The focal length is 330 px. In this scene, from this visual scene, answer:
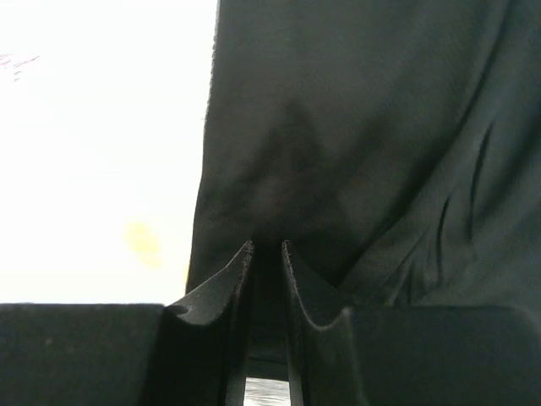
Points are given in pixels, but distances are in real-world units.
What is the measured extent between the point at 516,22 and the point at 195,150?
0.132 meters

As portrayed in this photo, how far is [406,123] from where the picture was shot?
0.125 meters

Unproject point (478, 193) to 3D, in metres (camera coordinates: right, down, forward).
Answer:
(0.080, -0.005, 0.126)

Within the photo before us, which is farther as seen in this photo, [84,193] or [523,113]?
[84,193]

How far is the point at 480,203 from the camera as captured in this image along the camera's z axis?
0.415ft

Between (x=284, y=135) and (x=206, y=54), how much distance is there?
53 millimetres

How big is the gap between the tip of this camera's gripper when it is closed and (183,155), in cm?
6.1

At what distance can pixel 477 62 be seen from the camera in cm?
11.8

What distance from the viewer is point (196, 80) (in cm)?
15.0

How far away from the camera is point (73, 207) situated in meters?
0.186

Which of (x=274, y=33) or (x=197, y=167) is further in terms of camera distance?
(x=197, y=167)

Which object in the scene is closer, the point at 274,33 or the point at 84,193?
the point at 274,33

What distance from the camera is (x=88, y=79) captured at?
16.7cm

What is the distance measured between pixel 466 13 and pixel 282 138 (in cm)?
7.8

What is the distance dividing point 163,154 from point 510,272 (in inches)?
6.29

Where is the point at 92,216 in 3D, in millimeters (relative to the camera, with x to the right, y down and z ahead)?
(-99, 5, 183)

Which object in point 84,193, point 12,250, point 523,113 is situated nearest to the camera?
point 523,113

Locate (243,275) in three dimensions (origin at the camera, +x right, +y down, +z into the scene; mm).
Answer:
(-9, 22, 108)

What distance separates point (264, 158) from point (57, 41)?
0.421 ft

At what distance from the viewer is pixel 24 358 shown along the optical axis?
31 mm

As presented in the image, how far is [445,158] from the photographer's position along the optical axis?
127mm

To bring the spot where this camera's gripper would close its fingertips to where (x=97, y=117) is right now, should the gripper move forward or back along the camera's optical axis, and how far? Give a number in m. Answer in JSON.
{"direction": "forward", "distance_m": 0.020}

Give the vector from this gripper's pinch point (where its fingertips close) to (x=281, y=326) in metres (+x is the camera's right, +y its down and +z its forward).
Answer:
(0.006, 0.038, 0.008)

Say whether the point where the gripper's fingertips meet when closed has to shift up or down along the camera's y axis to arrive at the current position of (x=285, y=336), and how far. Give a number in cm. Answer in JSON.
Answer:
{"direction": "down", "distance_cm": 4.3}

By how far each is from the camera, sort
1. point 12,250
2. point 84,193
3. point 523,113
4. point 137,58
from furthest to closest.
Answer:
point 12,250 → point 84,193 → point 137,58 → point 523,113

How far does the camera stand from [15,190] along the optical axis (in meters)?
0.196

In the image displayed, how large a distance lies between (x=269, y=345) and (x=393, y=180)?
9.7 centimetres
